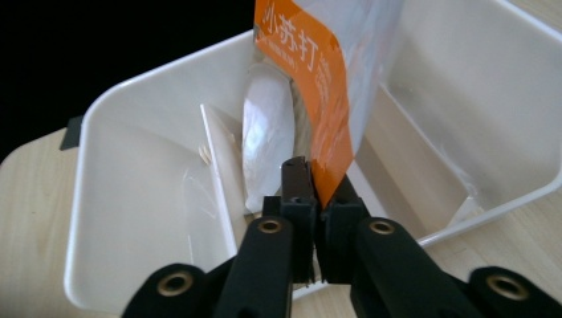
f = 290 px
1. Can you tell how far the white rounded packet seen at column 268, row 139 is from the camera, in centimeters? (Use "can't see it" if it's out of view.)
The camera is 16.1 centimetres from the white rounded packet seen at column 268, row 139.
